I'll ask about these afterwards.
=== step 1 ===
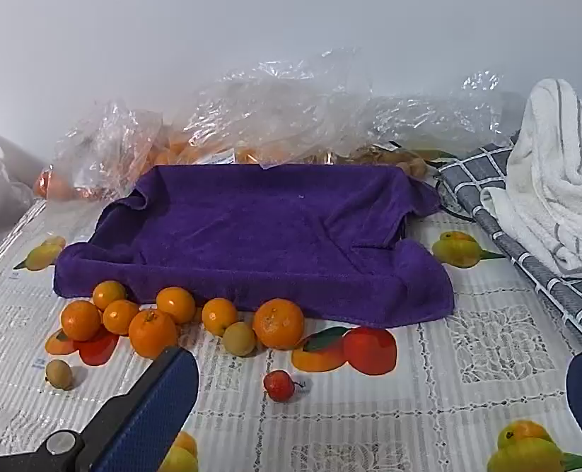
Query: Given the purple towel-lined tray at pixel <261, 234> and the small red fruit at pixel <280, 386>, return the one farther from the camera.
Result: The purple towel-lined tray.
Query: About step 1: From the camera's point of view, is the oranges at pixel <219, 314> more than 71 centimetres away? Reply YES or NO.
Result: NO.
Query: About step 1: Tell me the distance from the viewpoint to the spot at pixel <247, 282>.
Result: 37.1 centimetres.
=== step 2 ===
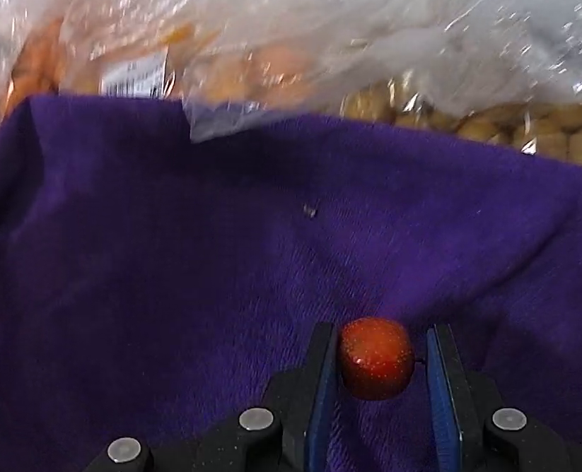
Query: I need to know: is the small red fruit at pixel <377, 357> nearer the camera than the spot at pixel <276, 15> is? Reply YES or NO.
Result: YES.
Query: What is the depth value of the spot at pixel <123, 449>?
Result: 7.0 centimetres.
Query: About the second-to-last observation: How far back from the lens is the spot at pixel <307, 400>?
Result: 30.2 centimetres.
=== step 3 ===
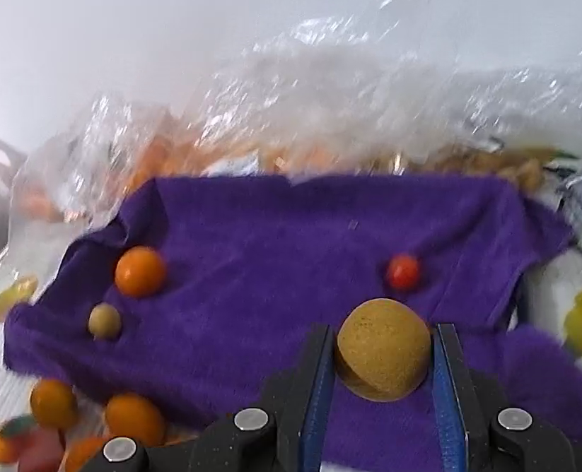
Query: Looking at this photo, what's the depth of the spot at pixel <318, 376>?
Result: 9.5 centimetres.
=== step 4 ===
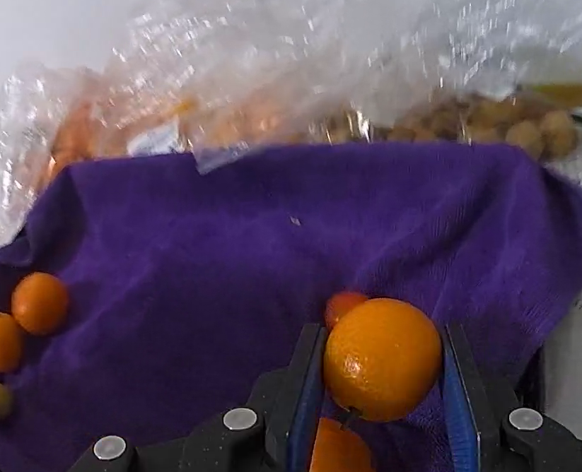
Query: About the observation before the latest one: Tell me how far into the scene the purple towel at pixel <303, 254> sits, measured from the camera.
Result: 32.2 centimetres.
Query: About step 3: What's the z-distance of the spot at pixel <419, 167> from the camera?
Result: 32.4 centimetres.
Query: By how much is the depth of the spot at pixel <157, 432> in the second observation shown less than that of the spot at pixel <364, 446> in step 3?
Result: 2.9 centimetres.
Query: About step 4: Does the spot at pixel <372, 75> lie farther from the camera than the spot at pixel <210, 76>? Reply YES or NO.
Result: NO.
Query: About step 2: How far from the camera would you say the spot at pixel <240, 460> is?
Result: 6.8 centimetres.
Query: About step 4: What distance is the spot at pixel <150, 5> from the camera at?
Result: 29.5 centimetres.
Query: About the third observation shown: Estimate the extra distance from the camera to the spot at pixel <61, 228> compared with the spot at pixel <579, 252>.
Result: 19.0 centimetres.
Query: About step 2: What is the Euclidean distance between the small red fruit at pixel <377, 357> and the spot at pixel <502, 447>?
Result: 5.1 centimetres.
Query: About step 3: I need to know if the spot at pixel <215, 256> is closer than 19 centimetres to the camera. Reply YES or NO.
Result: NO.
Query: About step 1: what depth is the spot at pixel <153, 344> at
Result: 33.3 centimetres.
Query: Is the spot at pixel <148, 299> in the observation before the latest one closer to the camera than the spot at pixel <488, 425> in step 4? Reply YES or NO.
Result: NO.
